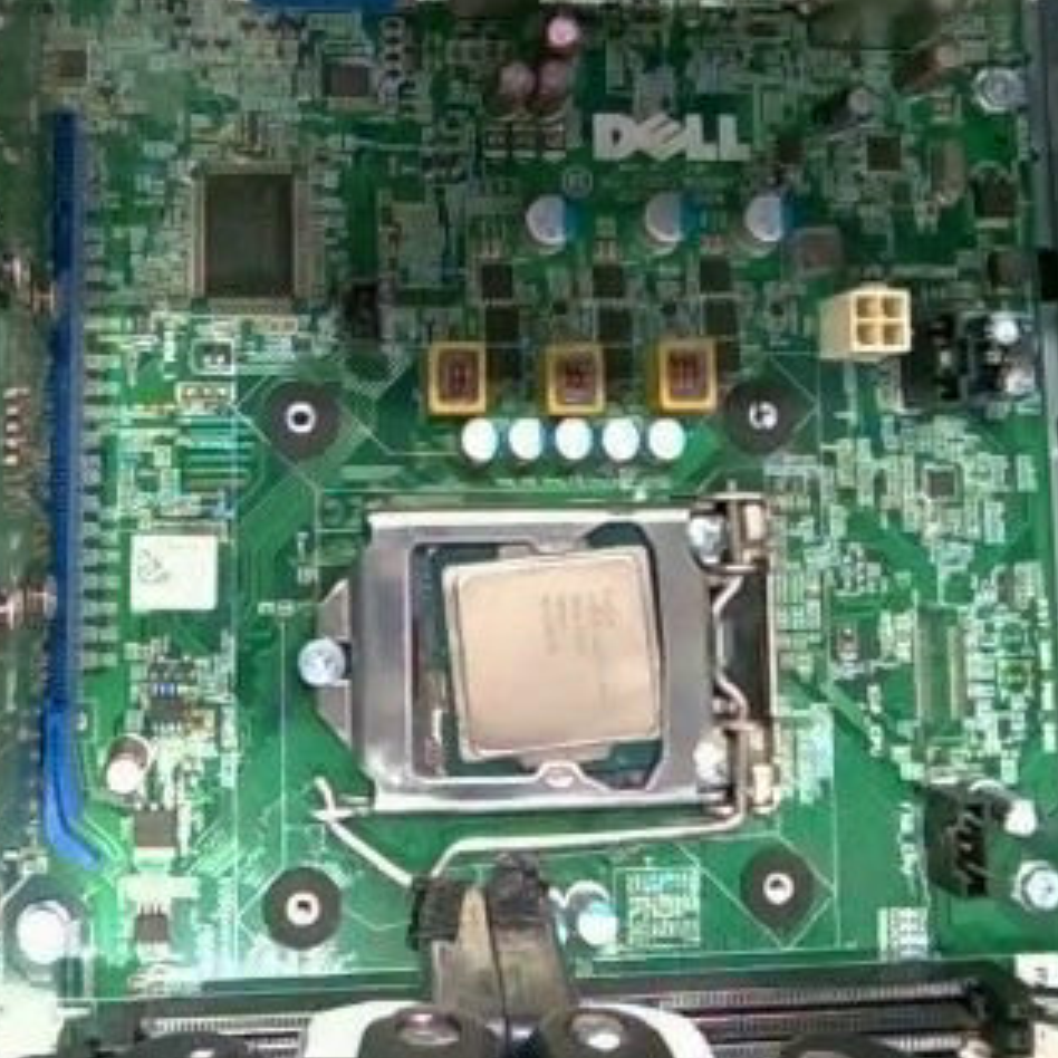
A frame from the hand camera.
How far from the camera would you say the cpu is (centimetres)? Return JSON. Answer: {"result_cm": 20.5}
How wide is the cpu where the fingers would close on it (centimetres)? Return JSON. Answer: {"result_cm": 3.2}
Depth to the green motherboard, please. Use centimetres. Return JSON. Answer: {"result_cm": 21.0}
